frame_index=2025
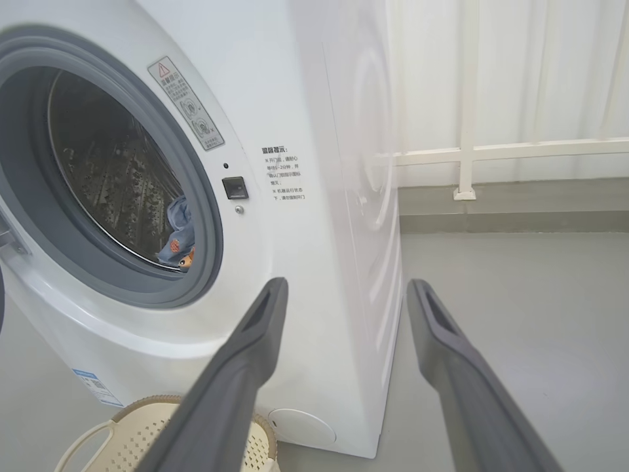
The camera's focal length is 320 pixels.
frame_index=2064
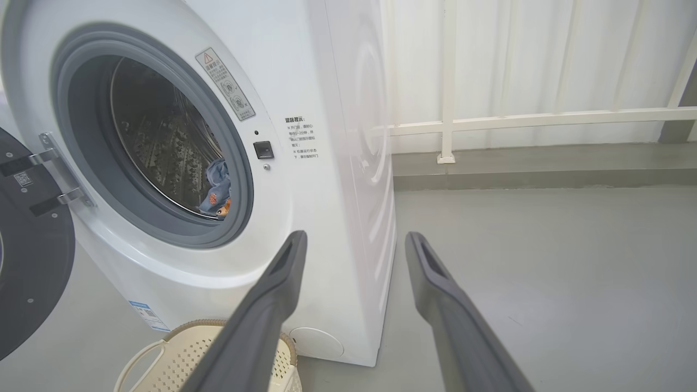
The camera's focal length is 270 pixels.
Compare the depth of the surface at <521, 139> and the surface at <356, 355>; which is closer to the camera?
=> The surface at <356, 355>.
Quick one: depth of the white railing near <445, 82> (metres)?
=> 1.065 metres.
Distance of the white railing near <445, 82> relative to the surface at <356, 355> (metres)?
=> 1.049 metres.
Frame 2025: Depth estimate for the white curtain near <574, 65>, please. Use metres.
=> 0.928 metres.
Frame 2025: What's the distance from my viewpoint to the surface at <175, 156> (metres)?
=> 0.327 metres.
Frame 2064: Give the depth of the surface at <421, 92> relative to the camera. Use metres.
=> 1.136 metres.
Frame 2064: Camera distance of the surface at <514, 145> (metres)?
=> 1.227 metres.
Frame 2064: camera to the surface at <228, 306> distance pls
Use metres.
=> 0.520 metres.
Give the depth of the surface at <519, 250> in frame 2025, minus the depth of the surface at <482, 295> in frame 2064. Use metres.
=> 0.276 metres.
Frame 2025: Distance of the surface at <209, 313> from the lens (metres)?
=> 0.439 metres.
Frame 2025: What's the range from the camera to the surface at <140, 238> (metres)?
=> 0.565 metres.
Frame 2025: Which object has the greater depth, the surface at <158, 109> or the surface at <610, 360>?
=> The surface at <610, 360>.
